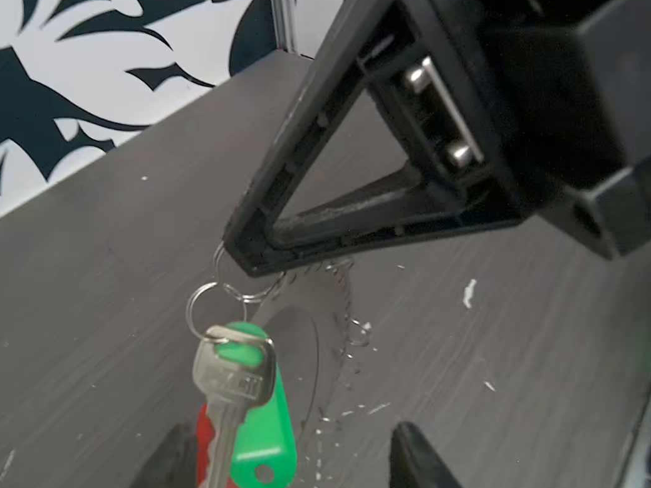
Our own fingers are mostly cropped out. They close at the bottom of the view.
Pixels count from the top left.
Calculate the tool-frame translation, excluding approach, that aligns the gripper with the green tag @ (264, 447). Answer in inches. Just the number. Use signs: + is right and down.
(-0.3, 1.1)

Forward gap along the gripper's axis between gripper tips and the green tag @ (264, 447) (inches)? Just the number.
0.8

